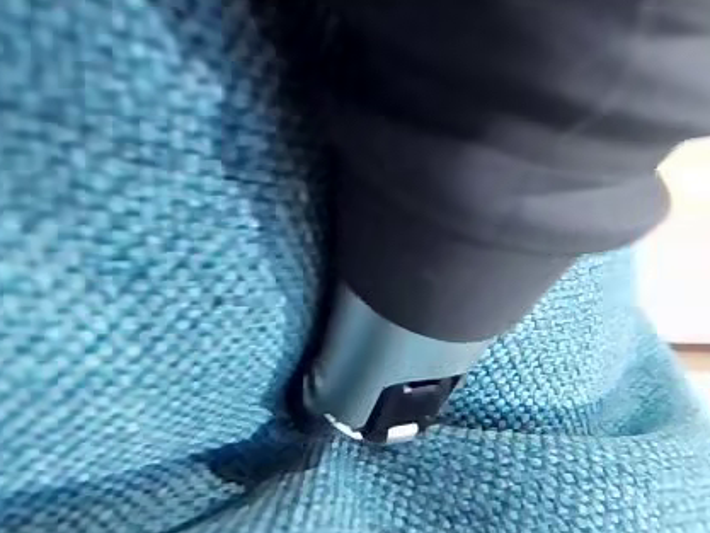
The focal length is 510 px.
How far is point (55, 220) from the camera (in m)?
0.07
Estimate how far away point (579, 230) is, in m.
0.08
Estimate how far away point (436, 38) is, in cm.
6.3
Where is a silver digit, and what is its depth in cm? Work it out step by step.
Position in the image: (372, 378)
Endpoints: (319, 351), (448, 396)
Apparent size = √((448 - 319)² + (396 - 351)²) = 137 px
True size ≈ 2.2 cm
Distance = focal length · true size / apparent size = 510 · 2.2 / 137 = 8.2 cm
